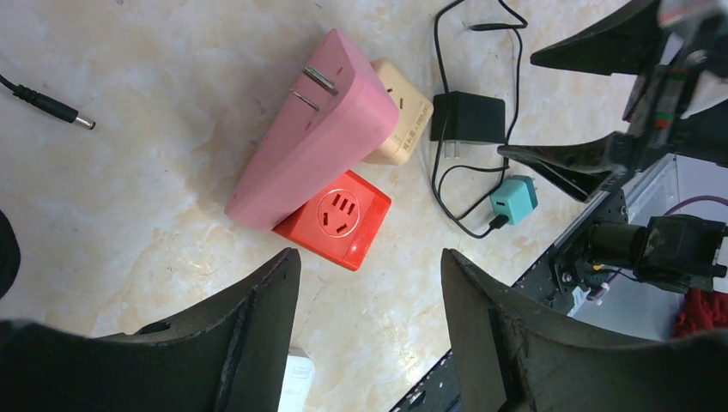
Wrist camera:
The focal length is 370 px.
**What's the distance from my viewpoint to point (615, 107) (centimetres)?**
Roughly 54.9 centimetres.

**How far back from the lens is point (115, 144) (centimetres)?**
Roughly 22.1 centimetres.

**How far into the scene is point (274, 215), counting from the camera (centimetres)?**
Roughly 23.0 centimetres.

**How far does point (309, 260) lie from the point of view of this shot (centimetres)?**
Roughly 30.2 centimetres.

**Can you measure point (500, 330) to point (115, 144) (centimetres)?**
Roughly 23.8 centimetres.

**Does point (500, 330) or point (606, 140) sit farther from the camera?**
Point (606, 140).

